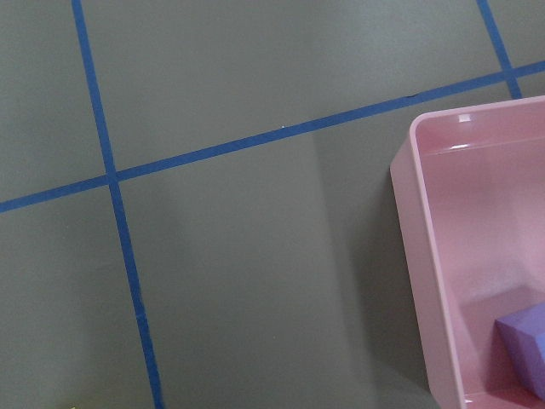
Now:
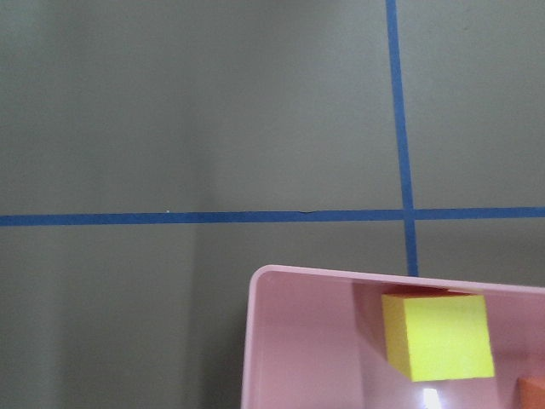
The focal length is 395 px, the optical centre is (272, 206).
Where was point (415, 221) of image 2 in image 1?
[517, 79]
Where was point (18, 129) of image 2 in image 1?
[125, 87]
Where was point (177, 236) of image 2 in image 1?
[297, 147]
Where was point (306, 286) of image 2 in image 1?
[431, 162]
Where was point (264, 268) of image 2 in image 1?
[420, 118]
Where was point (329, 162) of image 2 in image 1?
[421, 45]
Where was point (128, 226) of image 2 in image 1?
[250, 149]
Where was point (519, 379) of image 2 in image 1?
out of view
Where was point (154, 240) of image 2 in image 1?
[277, 156]
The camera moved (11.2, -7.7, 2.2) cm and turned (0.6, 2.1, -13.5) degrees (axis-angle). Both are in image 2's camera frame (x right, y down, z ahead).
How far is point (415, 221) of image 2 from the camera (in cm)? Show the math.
Same point in image 1: (517, 79)
Lens distortion: small
Without the rotation = (517, 79) rotated by (-0.6, -2.1, 13.5) degrees = (519, 144)
Disparity in x = 519 - 415 = 104 px
Pixels from centre = 519 - 272 = 247 px
Depth = (focal length * move right - pixels from centre * move ahead) / disparity = (395 * 11.2 - 247 * 2.2) / 104 = (4424 - 543.4) / 104 = 3880.6 / 104 = 37.3 cm
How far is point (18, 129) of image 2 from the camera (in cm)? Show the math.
Same point in image 1: (125, 87)
Lens distortion: small
Without the rotation = (125, 87) rotated by (-0.6, -2.1, 13.5) degrees = (141, 57)
Disparity in x = 141 - 18 = 123 px
Pixels from centre = 141 - 272 = -131 px
Depth = (focal length * move right - pixels from centre * move ahead) / disparity = (395 * 11.2 - (-131) * 2.2) / 123 = (4424 - (-288.2)) / 123 = 4712.2 / 123 = 38.3 cm
